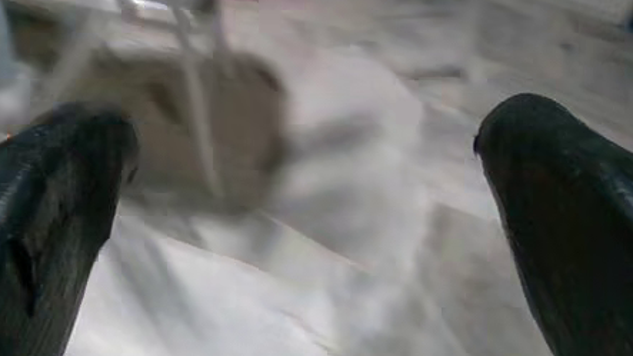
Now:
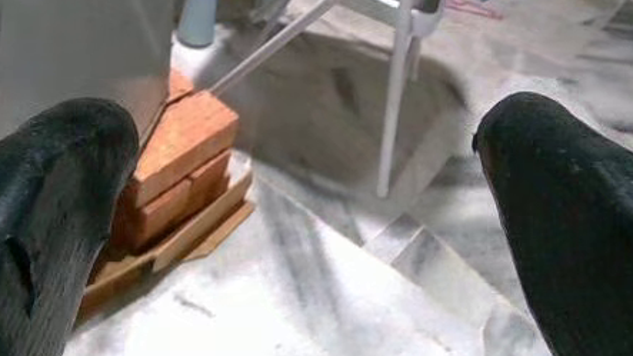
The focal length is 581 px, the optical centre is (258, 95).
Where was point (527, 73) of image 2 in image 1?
[332, 45]
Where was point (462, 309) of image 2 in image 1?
[305, 278]
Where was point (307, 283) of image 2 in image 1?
[155, 299]
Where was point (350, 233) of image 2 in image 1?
[189, 237]
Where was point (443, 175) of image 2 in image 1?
[268, 158]
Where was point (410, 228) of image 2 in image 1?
[246, 216]
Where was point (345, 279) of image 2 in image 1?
[190, 283]
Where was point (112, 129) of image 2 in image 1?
on the gripper
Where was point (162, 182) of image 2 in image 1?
out of view
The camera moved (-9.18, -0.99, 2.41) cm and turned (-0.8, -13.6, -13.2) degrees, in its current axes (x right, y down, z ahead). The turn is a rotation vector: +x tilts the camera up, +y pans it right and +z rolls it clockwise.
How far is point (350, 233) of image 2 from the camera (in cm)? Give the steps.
Same point in image 1: (189, 237)
Lens distortion: small
Without the rotation = (189, 237) rotated by (0.8, 13.6, 13.2) degrees = (297, 224)
Disparity in x = 297 - 350 = -53 px
Pixels from centre = 297 - 258 = 39 px
Depth = (focal length * move right - pixels from centre * move ahead) / disparity = (581 * (-9.18) - 39 * 2.41) / (-53) = (-5333.58 - 93.99) / (-53) = -5427.57 / (-53) = 102.4 cm
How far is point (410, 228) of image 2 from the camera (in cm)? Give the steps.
Same point in image 1: (246, 216)
Lens distortion: small
Without the rotation = (246, 216) rotated by (0.8, 13.6, 13.2) degrees = (357, 220)
Disparity in x = 357 - 410 = -53 px
Pixels from centre = 357 - 258 = 99 px
Depth = (focal length * move right - pixels from centre * move ahead) / disparity = (581 * (-9.18) - 99 * 2.41) / (-53) = (-5333.58 - 238.59) / (-53) = -5572.17 / (-53) = 105.1 cm
